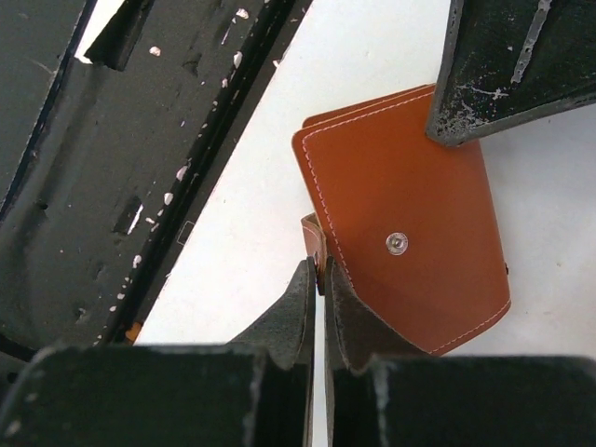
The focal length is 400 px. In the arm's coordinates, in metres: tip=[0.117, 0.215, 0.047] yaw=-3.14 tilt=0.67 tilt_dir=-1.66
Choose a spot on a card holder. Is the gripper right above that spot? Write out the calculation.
Card holder: pixel (407, 235)
Where the gripper would land: (317, 255)
Error right in the image ≈ 0.034 m
Error up in the image ≈ 0.011 m
Image right, in the arm's axes = (cos(yaw), sin(yaw)) = (cos(-3.14), sin(-3.14)) = (-1.000, -0.002)
Image up, in the arm's axes = (-sin(yaw), cos(yaw)) = (0.002, -1.000)
Move = error right · image right + error up · image up = 0.034 · (-1.000, -0.002) + 0.011 · (0.002, -1.000) = (-0.034, -0.011) m
Goal = tip + move = (0.117, 0.215) + (-0.034, -0.011) = (0.083, 0.204) m
Length of the move = √((-0.034)² + (-0.011)²) = 0.036 m
Lined up (within 0.02 m)? 0.036 ≥ 0.02, so no
